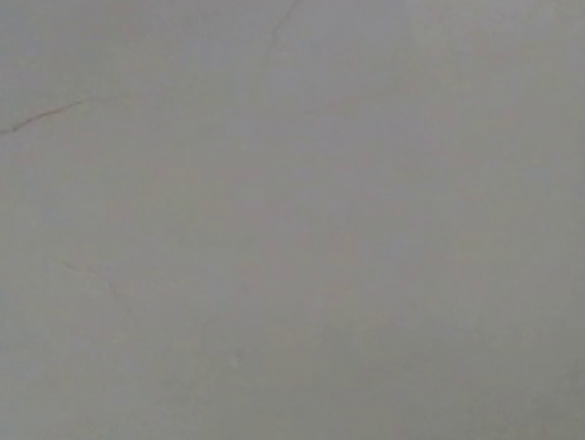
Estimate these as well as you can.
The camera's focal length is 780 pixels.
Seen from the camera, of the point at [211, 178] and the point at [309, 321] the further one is the point at [211, 178].
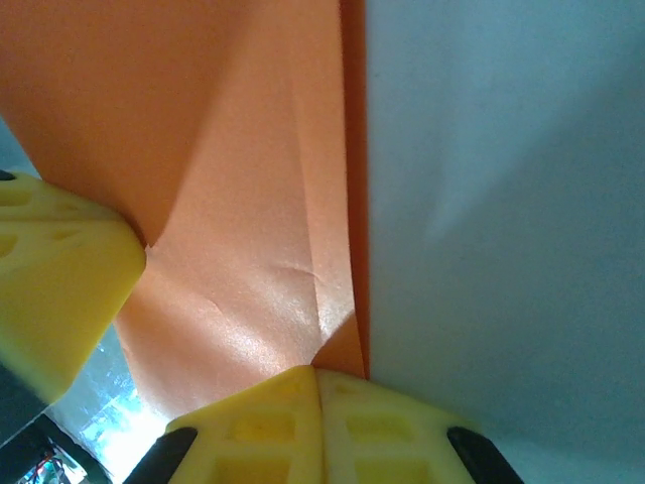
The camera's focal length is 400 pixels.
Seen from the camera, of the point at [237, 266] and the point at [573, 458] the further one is the point at [237, 266].
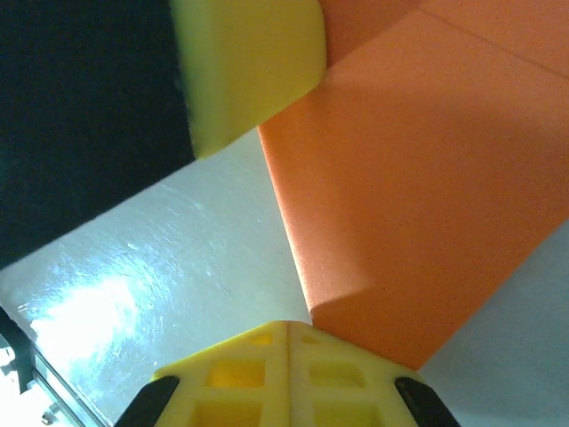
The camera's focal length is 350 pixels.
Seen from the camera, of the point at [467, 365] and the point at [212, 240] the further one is the point at [212, 240].
